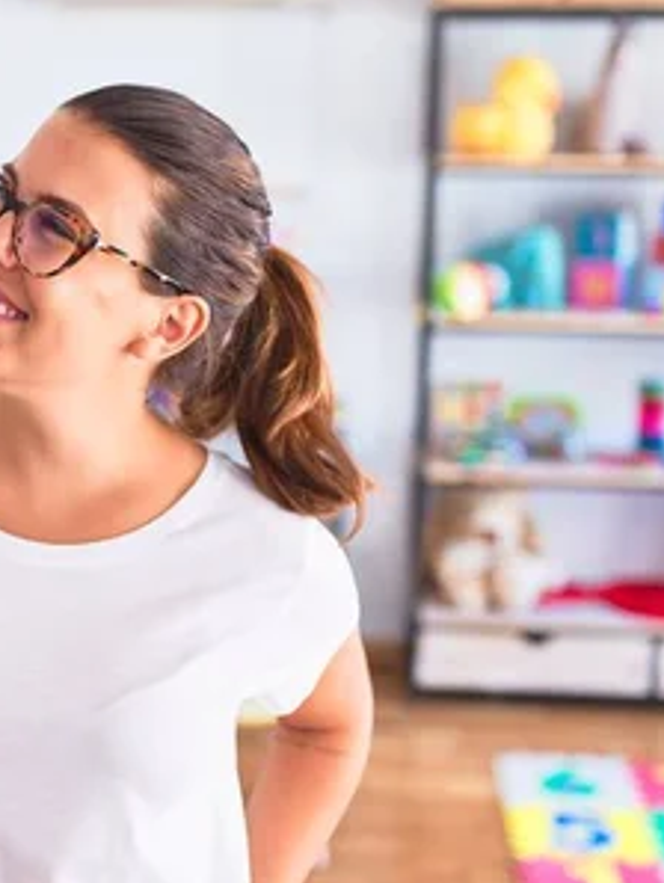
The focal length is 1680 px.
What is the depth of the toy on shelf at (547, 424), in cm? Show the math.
Edges: (506, 423), (578, 423)
True size ≈ 19.9 cm
Apparent size = 578 − 506 = 72 px
Depth = focal length × true size ÷ apparent size = 1680 × 19.9 ÷ 72 = 464.3 cm
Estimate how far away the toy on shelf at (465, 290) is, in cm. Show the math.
Edges: (431, 291), (509, 290)
True size ≈ 20.2 cm
Apparent size = √((509 − 431)² + (291 − 290)²) = 78 px
Depth = focal length × true size ÷ apparent size = 1680 × 20.2 ÷ 78 = 435.1 cm
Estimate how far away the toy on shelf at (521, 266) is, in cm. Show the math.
Edges: (473, 255), (566, 255)
True size ≈ 24.6 cm
Apparent size = 566 − 473 = 93 px
Depth = focal length × true size ÷ apparent size = 1680 × 24.6 ÷ 93 = 444.4 cm
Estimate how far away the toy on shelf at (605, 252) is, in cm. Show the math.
Edges: (605, 207), (598, 310)
True size ≈ 27.4 cm
Apparent size = √((605 − 598)² + (310 − 207)²) = 103 px
Depth = focal length × true size ÷ apparent size = 1680 × 27.4 ÷ 103 = 446.9 cm
